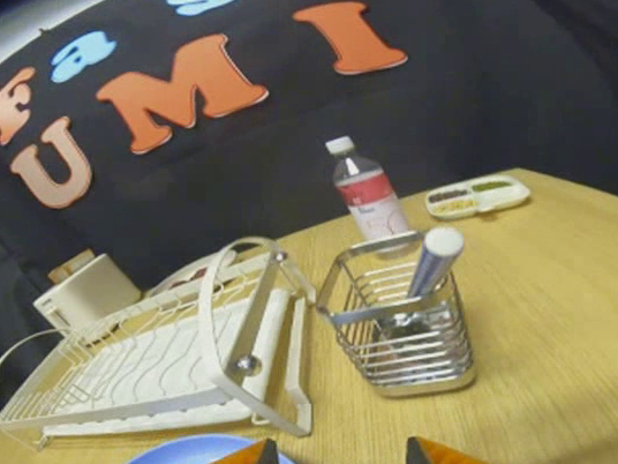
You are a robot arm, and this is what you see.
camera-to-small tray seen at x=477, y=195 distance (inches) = 19.7
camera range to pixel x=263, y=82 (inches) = 26.6
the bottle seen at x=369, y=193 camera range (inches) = 16.6
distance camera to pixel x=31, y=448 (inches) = 13.5
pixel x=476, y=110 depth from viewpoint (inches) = 25.9
